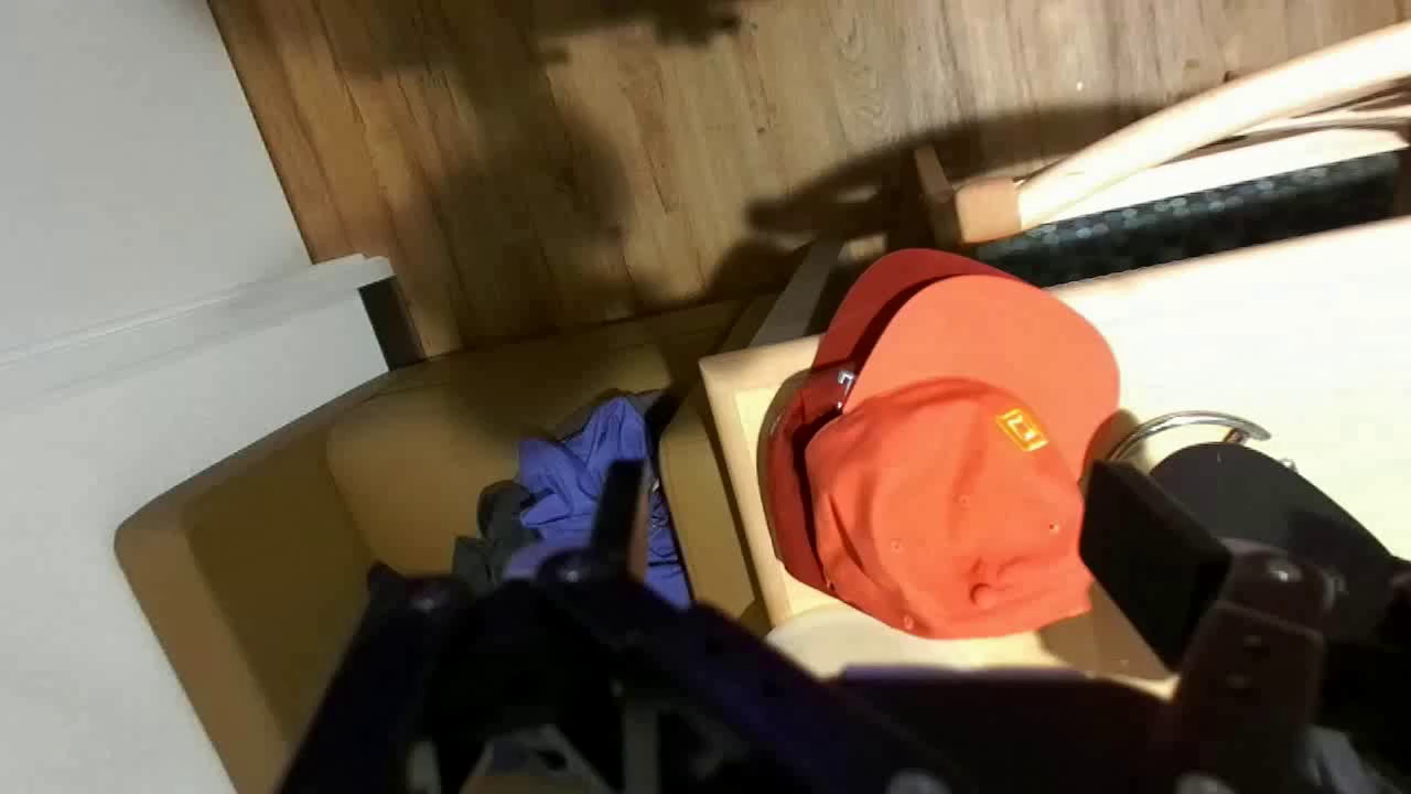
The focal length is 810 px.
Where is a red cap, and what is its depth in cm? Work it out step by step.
Location: (948, 453)
Endpoints: (931, 635), (983, 277)
Size in the image = sqrt((983 - 931)^2 + (635 - 277)^2) = 362 px
True size: about 23.0 cm
Distance = focal length * true size / size in the image = 810 * 23.0 / 362 = 51.5 cm
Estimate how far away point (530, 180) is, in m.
1.384
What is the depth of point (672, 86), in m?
1.297
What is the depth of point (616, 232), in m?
1.388
